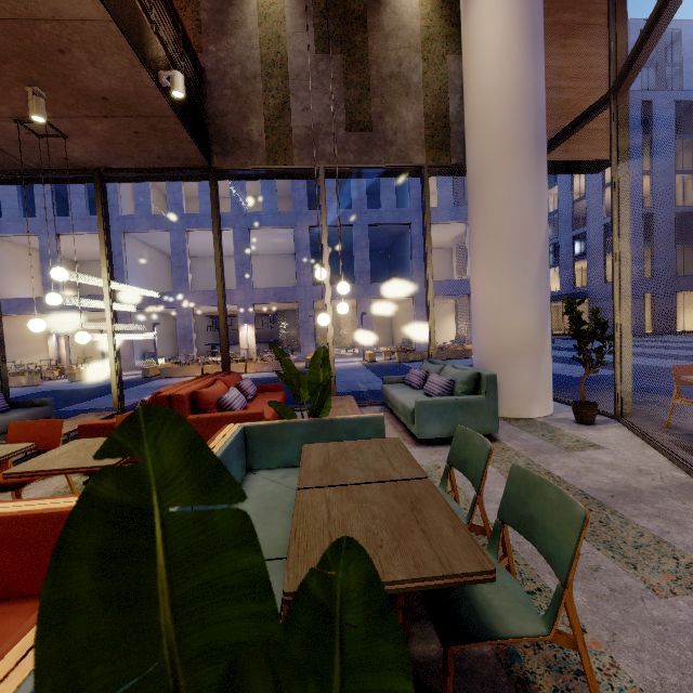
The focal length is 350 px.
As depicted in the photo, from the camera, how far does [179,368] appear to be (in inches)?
673

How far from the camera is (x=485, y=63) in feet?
17.3

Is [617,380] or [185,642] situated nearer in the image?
[185,642]

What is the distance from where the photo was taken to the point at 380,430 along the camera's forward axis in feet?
9.21

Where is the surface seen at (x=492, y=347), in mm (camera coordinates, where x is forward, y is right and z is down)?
(5500, 2312, 9)

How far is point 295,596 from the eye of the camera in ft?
1.73

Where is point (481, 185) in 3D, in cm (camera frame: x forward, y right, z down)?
(546, 212, -253)

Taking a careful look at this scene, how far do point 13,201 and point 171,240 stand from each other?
9739mm

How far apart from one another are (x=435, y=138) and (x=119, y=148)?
5520 mm

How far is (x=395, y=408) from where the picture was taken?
5500 millimetres

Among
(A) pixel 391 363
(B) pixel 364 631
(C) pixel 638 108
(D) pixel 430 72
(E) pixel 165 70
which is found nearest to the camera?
(B) pixel 364 631

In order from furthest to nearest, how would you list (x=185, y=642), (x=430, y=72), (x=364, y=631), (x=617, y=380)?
(x=430, y=72), (x=617, y=380), (x=364, y=631), (x=185, y=642)

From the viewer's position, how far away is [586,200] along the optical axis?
34.5 meters

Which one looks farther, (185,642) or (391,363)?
(391,363)

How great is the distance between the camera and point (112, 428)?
4008 millimetres

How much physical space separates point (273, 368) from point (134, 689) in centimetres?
1744

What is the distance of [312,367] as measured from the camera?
303 cm

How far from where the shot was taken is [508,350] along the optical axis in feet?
17.6

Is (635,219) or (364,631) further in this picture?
(635,219)

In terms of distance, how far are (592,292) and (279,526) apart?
41.3 meters

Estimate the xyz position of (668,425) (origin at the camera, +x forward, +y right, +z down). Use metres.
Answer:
(4.42, 4.11, 1.00)

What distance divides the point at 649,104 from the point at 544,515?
1706 inches

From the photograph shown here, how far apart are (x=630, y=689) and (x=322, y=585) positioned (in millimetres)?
1769
